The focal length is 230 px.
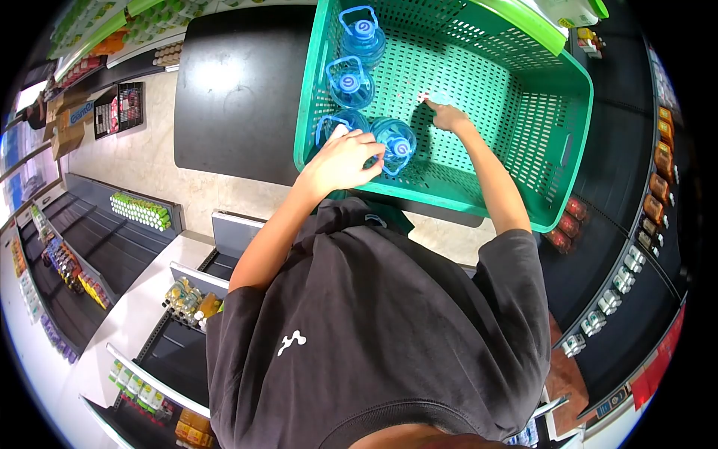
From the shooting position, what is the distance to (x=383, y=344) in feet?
0.659

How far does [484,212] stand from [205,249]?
183.6cm

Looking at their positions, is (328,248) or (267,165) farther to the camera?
(267,165)

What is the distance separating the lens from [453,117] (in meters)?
0.433

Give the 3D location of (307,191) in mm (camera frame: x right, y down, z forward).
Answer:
(-57, -47, 342)

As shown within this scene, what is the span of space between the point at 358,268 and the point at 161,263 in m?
1.680

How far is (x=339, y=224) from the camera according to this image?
1.638 ft

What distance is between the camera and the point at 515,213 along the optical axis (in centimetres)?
30.6

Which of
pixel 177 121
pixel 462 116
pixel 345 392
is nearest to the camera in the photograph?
pixel 345 392

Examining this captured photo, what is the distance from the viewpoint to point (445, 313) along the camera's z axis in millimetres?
243

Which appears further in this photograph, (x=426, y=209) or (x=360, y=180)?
(x=426, y=209)

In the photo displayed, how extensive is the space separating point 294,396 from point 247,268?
23.1cm

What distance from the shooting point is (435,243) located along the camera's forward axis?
5.428 feet

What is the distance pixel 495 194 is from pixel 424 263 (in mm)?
172

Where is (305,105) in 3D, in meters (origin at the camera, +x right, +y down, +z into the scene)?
(-0.063, -0.185, 0.328)

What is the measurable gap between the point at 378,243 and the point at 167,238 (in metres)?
1.953

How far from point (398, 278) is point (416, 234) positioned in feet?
4.574

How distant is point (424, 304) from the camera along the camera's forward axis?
257 millimetres

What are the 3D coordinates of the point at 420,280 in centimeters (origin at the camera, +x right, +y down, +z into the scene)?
(10.1, 7.8, 29.3)

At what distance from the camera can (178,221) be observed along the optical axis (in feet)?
5.284

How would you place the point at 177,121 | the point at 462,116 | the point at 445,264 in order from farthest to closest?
the point at 177,121 → the point at 462,116 → the point at 445,264

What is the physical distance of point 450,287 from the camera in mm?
300

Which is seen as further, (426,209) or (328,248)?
(426,209)
